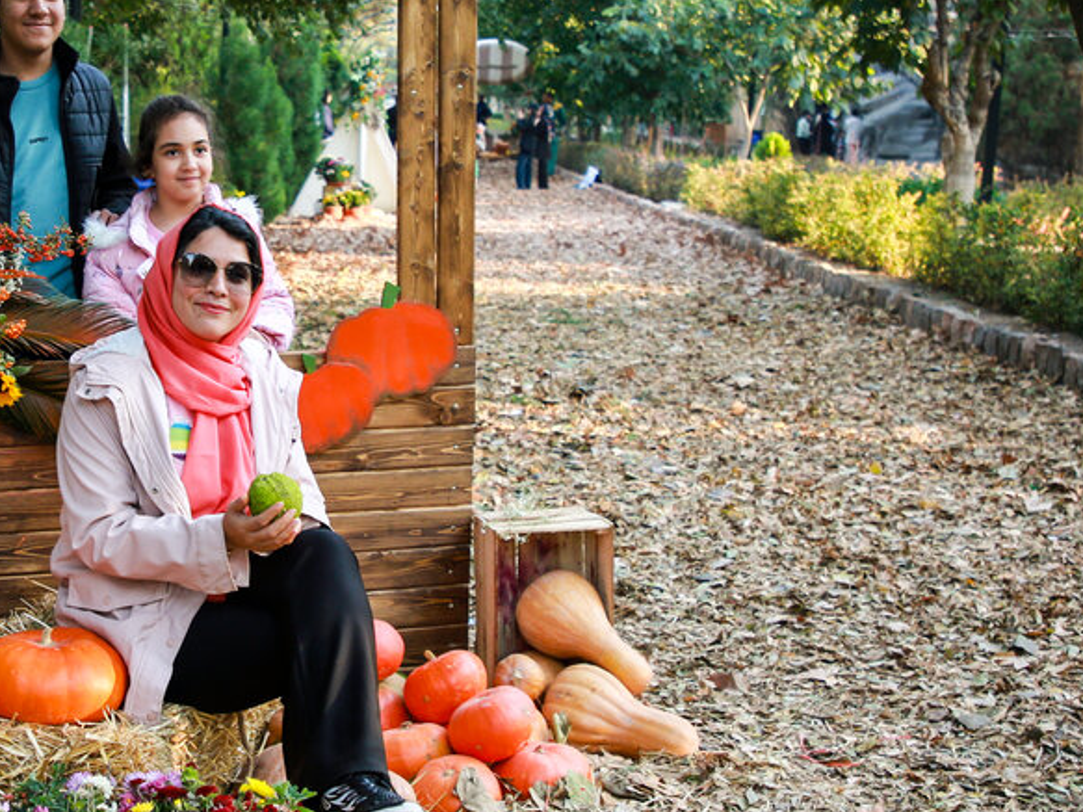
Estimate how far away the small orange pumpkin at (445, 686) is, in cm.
423.4
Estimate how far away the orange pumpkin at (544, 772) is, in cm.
397.5
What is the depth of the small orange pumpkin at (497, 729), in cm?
402.7
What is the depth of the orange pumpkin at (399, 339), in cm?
452.7
